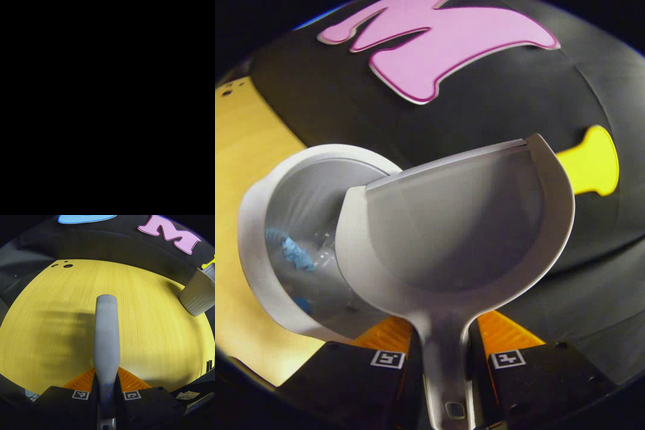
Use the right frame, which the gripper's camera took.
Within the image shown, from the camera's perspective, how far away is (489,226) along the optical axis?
0.573 feet

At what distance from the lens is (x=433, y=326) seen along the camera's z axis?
0.113 m

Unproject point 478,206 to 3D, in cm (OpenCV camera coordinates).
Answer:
(4.7, -1.0, 18.3)

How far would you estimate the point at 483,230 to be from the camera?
17.5 centimetres

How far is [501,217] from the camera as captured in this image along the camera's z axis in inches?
6.79

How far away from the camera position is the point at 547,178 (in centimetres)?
15.7

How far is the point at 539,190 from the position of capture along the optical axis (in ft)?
0.538

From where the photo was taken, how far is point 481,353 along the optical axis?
0.244 feet

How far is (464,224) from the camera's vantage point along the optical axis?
18.3 centimetres

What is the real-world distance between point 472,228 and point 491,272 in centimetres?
5.0

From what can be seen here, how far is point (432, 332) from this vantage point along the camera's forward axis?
0.108m

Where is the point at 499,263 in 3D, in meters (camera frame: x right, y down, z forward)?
(0.063, 0.050, 0.160)

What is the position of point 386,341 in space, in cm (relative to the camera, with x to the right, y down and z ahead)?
(-2.9, 8.8, 9.1)
